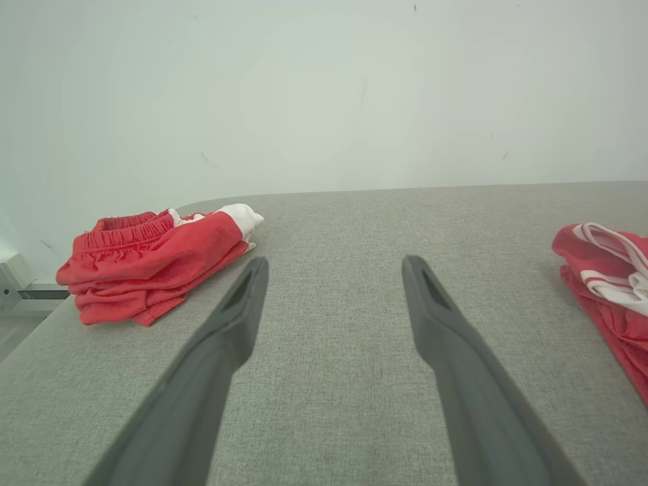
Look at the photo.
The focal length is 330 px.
I'd like the distance from the camera to point column 33, row 418. I need it in cm.
Answer: 21.9
Is point column 632, row 333 nearer to the point the photo was taken from than point column 117, row 352?
Answer: yes
Given point column 585, row 38 and point column 383, row 331, return the one farther from the camera.
Answer: point column 585, row 38
What distance separates point column 578, row 138 from the camera (cm)?
Answer: 59.6
